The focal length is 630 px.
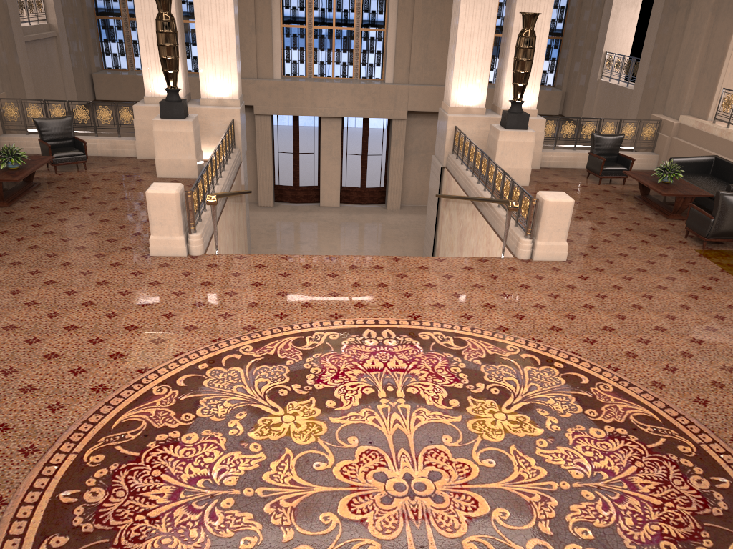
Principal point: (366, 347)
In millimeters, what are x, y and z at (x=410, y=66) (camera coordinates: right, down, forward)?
(1262, -8055, 18074)

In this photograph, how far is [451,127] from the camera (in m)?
12.2

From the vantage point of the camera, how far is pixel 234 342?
6.01 m

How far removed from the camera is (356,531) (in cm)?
397

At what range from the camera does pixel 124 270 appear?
7372 millimetres

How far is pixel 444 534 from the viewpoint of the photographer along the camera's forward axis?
3.99 m

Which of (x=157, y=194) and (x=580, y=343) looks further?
(x=157, y=194)

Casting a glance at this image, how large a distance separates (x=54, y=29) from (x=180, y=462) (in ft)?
49.5

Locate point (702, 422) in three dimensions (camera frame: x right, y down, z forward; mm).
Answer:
(2760, 619, 5180)

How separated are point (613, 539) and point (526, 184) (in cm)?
871

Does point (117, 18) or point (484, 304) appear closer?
point (484, 304)

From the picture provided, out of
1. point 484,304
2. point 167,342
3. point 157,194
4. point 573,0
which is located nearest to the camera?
point 167,342

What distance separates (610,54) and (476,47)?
22.1 ft

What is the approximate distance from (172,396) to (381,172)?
51.9ft

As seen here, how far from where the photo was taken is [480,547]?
3.91 metres

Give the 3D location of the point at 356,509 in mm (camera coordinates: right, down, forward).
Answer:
(-64, 1070, 4145)

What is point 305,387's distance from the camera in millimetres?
5394

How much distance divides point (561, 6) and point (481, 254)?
12457 mm

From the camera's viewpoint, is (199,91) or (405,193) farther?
(405,193)

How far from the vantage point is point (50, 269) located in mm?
7297

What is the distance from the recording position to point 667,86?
44.1 feet

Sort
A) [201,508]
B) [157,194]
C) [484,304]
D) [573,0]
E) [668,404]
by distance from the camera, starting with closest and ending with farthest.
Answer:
[201,508]
[668,404]
[484,304]
[157,194]
[573,0]

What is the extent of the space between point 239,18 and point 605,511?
17.1 meters
